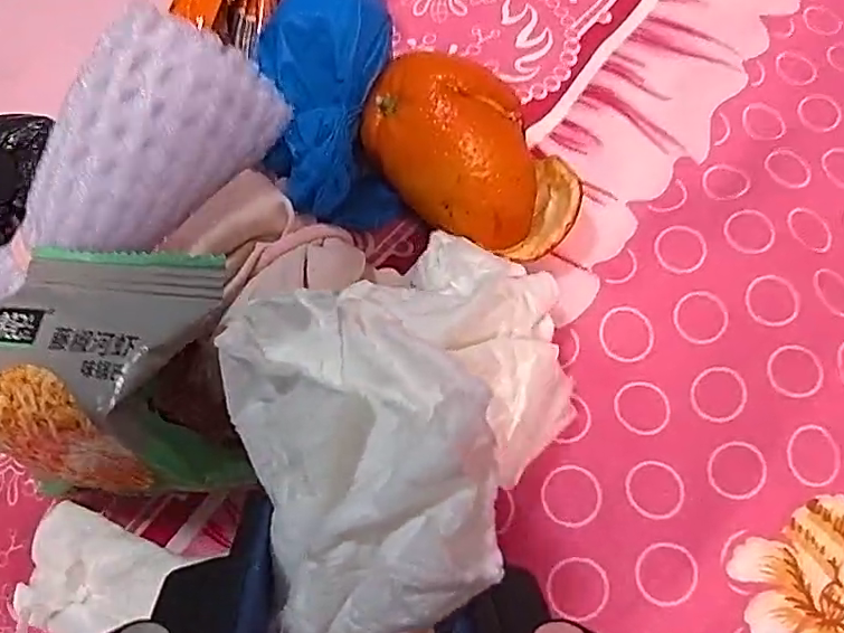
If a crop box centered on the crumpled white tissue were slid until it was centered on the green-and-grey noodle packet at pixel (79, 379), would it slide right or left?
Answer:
Left.
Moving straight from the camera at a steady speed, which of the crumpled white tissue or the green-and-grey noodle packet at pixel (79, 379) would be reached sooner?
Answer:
The crumpled white tissue.
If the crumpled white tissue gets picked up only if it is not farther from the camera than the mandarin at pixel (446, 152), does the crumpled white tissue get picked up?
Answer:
Yes.
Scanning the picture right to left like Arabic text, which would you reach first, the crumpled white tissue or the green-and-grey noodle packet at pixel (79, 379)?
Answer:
The crumpled white tissue.
